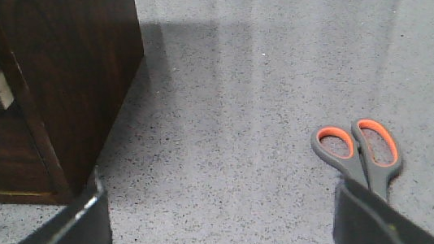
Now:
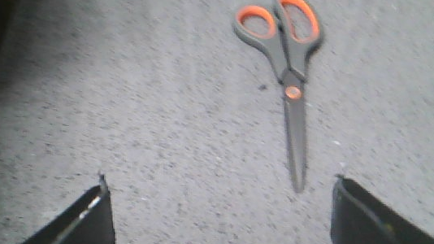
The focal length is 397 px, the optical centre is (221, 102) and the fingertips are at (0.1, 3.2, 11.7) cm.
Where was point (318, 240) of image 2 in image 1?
out of view
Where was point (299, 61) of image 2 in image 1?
[380, 185]
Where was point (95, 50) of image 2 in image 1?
[184, 155]
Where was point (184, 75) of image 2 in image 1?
[264, 186]
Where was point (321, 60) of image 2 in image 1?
[403, 188]
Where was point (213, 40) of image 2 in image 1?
[293, 155]
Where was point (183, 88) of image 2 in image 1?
[263, 199]
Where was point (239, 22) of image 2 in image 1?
[318, 140]
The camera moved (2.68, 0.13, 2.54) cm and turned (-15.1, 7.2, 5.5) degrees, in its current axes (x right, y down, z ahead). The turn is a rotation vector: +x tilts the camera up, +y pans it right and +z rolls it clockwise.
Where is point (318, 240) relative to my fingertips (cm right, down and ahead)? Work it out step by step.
Match in image 1: out of view, so can't triangulate
Depth ≈ 25.2 cm
Right of the camera = (x - centre x) × depth / focal length = (318 - 221) × 25.2 / 397 = 6.2 cm
Down from the camera = (y - centre y) × depth / focal length = (240 - 102) × 25.2 / 397 = 8.8 cm
From the fingertips = (right, down, depth) - fingertips = (6.2, 8.8, 25.2) - (0.1, 3.2, 11.7) = (6.1, 5.6, 13.5) cm
Between the fingers? no
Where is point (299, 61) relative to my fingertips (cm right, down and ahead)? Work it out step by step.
Match in image 1: (380, 185)
Lens distortion: small
Without the rotation = (380, 185) rotated by (15.1, -7.2, -5.5) degrees = (324, 66)
Parallax in x = 324 - 299 = 25 px
Pixels from centre = 324 - 221 = 103 px
Depth = (focal length × move right - pixels from centre × move ahead) / parallax = (397 × 2.68 - 103 × 2.54) / 25 = (1063.96 - 261.62) / 25 = 802.34 / 25 = 32.1 cm
Right of the camera = (x - centre x) × depth / focal length = (299 - 221) × 32.1 / 397 = 6.3 cm
Down from the camera = (y - centre y) × depth / focal length = (61 - 102) × 32.1 / 397 = -3.3 cm
From the fingertips = (right, down, depth) - fingertips = (6.3, -3.3, 32.1) - (0.1, 3.2, 11.7) = (6.2, -6.5, 20.4) cm
Between the fingers? no
